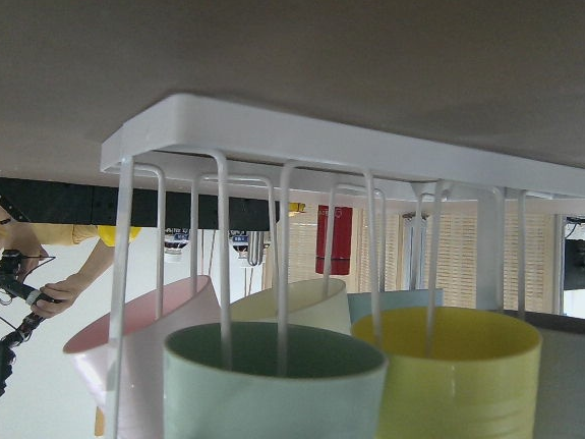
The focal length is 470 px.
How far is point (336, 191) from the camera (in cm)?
31.2
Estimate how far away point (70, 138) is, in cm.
22.4
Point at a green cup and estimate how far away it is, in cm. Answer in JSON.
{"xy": [277, 388], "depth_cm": 12.5}
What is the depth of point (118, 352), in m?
0.174
